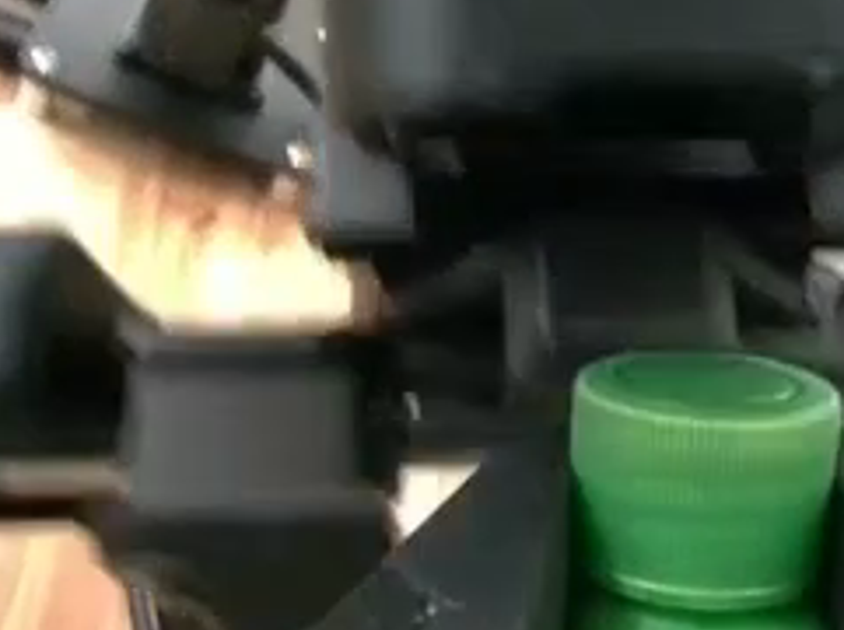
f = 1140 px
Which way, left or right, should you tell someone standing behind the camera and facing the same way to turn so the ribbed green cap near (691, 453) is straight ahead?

Right.

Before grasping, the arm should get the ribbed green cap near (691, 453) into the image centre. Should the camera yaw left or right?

Right.

